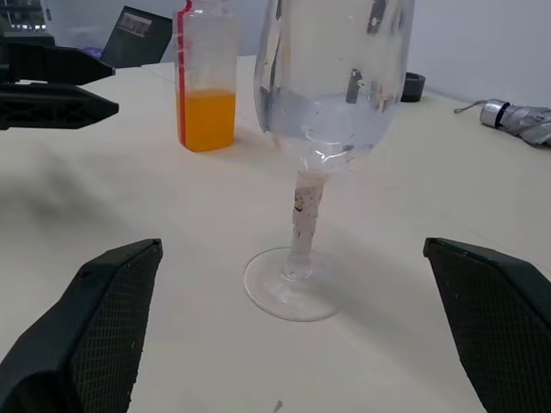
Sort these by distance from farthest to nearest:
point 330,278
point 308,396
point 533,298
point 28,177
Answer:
point 28,177 → point 330,278 → point 308,396 → point 533,298

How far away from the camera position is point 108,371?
66 mm

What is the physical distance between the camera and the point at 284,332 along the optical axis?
0.715ft

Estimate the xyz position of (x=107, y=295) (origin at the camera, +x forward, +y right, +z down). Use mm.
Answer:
(68, -30, 16)

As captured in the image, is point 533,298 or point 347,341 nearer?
point 533,298

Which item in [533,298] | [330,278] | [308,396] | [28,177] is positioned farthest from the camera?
[28,177]

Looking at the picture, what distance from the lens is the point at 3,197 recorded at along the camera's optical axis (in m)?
0.308

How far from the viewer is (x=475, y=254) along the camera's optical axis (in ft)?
0.276

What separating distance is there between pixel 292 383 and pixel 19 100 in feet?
0.753

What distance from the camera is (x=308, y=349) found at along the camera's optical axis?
20.9 cm

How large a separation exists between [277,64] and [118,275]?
12.9 cm

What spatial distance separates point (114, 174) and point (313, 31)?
0.260 meters

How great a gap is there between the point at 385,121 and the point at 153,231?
182 millimetres

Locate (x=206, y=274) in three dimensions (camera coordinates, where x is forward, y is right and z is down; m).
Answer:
(0.254, -0.045, 0.044)

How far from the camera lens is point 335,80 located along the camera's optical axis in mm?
169

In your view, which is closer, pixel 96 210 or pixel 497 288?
pixel 497 288

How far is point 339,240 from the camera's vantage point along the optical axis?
300 mm

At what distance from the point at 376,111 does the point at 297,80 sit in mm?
40

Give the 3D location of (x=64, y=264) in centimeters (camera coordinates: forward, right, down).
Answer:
(24.6, -13.6, 3.7)

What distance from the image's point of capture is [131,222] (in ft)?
0.967

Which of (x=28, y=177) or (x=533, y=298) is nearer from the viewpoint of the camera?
(x=533, y=298)

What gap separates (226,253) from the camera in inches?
10.82
